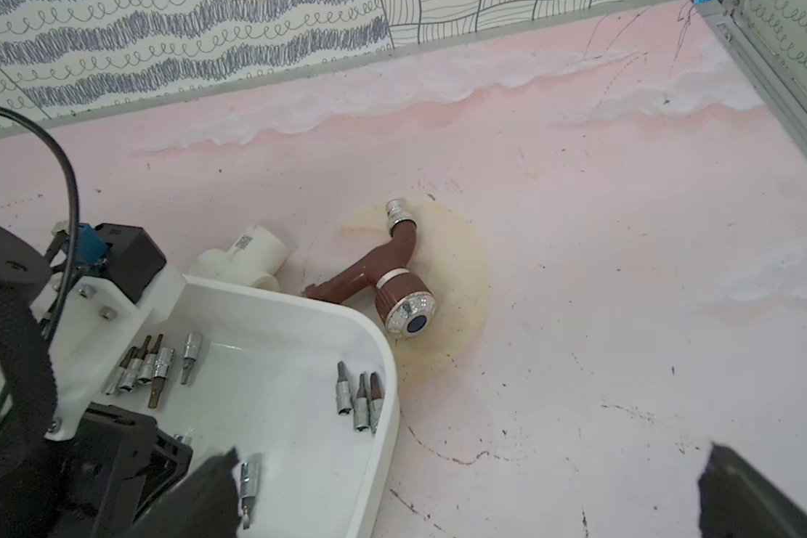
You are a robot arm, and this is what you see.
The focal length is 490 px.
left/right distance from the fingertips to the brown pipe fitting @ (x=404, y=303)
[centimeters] Probably 4.2 centimeters left.
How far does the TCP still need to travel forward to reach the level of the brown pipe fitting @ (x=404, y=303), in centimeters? Around 20.0 centimeters to go.
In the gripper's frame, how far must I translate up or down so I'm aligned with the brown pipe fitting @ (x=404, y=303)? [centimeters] Move the gripper 11.7 centimeters down.
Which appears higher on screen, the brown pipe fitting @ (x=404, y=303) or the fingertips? The brown pipe fitting @ (x=404, y=303) is higher in the image.
